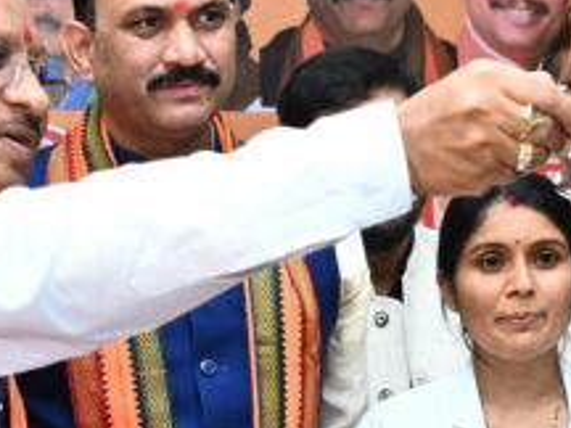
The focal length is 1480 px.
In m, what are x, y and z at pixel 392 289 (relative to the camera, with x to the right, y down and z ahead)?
(0.26, 0.18, 3.53)

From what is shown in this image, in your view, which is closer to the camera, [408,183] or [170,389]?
[408,183]

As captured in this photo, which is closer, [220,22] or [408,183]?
[408,183]

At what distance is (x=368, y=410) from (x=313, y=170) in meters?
1.38

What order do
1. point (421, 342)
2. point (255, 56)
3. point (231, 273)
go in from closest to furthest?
point (231, 273)
point (421, 342)
point (255, 56)

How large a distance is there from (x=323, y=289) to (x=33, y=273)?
1.13 metres

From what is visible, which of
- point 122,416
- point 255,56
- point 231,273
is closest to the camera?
point 231,273

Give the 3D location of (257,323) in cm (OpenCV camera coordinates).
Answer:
(-5, 18, 243)

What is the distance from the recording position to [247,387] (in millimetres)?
2388

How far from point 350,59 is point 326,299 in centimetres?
112

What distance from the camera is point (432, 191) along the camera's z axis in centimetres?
158

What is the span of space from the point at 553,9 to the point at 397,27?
1.57 feet

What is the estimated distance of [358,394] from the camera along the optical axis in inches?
106

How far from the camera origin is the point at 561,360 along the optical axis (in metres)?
2.87

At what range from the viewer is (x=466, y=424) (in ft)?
8.96

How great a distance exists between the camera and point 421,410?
8.99 ft

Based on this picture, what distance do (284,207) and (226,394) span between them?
96cm

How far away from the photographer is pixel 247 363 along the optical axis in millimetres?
2398

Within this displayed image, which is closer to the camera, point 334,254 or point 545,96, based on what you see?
point 545,96

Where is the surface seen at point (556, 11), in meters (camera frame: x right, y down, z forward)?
(0.79, -0.59, 4.35)

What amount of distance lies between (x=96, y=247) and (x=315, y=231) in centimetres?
21

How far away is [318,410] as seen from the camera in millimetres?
2577

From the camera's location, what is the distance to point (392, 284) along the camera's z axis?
3521 millimetres
